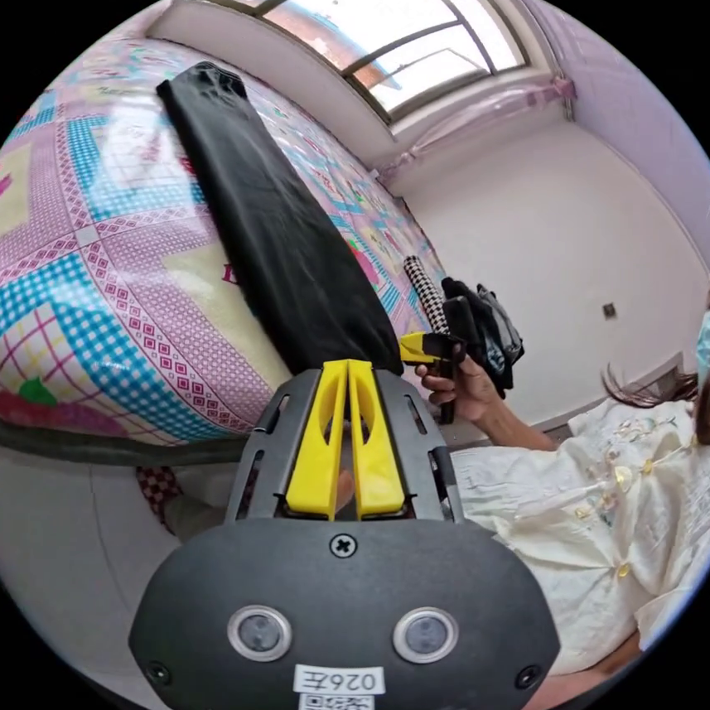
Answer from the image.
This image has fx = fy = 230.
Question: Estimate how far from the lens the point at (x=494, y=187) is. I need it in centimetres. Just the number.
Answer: 131.4

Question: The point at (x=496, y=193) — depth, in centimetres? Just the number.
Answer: 130.4

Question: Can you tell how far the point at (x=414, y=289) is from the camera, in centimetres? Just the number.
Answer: 66.3

